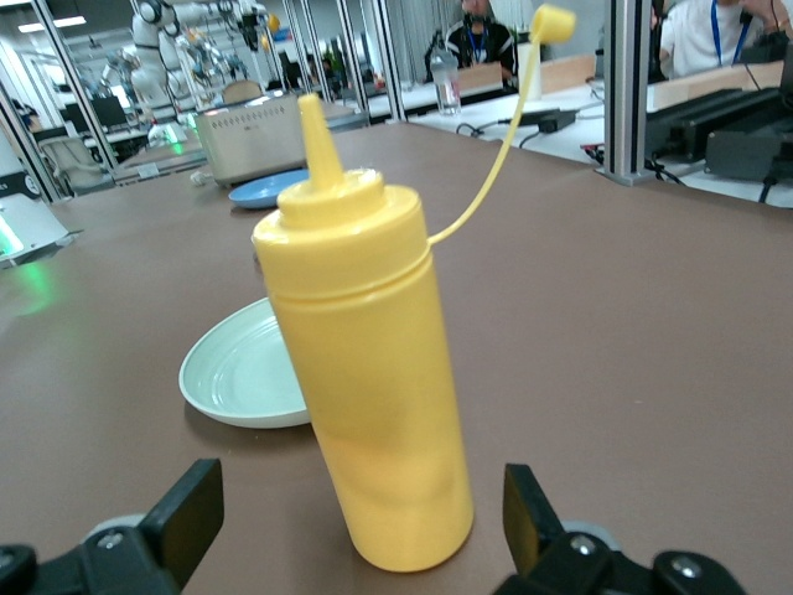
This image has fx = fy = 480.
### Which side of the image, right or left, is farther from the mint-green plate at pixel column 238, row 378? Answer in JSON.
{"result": "right"}

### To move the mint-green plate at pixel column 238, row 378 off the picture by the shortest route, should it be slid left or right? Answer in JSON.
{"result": "left"}

